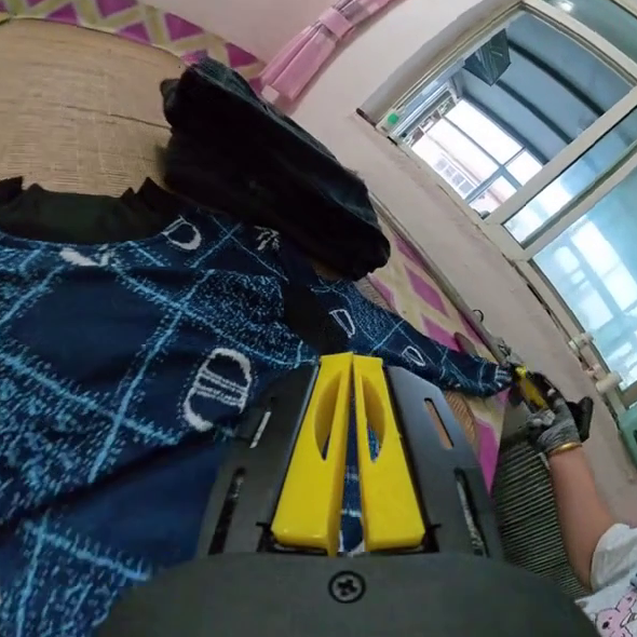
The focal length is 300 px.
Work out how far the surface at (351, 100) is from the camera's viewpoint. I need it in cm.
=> Approximately 143.4 cm.
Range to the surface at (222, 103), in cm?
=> Approximately 33.0 cm.
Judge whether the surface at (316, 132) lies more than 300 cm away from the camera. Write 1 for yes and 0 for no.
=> 0
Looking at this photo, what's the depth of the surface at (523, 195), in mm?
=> Approximately 1143 mm.
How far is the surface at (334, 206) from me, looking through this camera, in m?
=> Approximately 0.468 m.
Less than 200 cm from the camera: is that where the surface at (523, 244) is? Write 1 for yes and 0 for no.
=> 1
